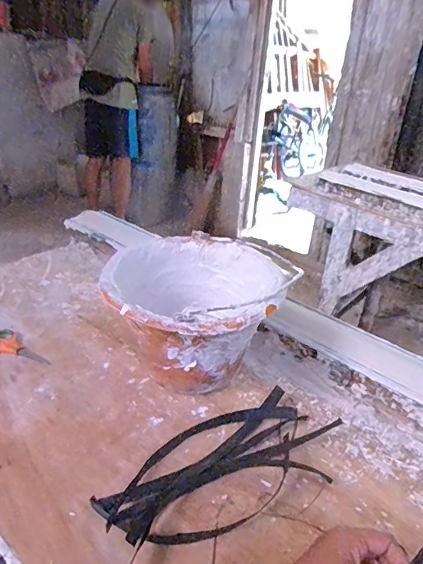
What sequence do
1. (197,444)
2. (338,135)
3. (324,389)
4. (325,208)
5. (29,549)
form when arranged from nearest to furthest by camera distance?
(29,549)
(197,444)
(324,389)
(325,208)
(338,135)

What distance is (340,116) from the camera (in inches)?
95.84

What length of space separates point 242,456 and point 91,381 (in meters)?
0.257

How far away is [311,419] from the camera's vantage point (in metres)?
0.617

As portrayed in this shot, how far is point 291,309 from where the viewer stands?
2.506ft

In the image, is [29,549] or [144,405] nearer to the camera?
[29,549]

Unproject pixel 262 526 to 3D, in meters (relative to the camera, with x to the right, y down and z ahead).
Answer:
(0.056, 0.269, 0.474)

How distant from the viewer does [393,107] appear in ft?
6.635

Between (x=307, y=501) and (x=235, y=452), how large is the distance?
10.3cm

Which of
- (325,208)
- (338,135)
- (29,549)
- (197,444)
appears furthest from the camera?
(338,135)

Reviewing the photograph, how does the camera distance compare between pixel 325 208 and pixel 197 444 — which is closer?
pixel 197 444

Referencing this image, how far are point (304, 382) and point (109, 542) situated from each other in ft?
1.218

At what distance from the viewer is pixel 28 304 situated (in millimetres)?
821

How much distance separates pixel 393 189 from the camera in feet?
5.031

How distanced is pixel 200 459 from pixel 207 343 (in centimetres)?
14.7

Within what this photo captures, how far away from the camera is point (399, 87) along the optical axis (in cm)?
198.1

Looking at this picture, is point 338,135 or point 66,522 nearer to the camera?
point 66,522

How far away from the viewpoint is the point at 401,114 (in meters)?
2.028

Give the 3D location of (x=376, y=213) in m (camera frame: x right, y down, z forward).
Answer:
(0.537, -0.222, 1.468)

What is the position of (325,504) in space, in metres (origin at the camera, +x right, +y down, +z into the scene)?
(0.134, 0.262, 0.509)

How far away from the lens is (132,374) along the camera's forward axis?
67.2cm

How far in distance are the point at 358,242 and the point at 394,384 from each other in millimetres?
980

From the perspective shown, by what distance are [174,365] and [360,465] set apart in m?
0.273
